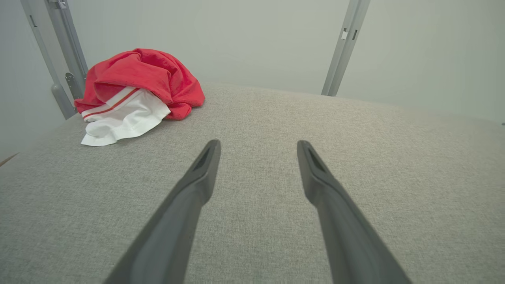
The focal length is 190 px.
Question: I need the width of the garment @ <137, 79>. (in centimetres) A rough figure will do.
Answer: 11 cm

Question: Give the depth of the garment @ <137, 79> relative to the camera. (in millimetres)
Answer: 232 mm

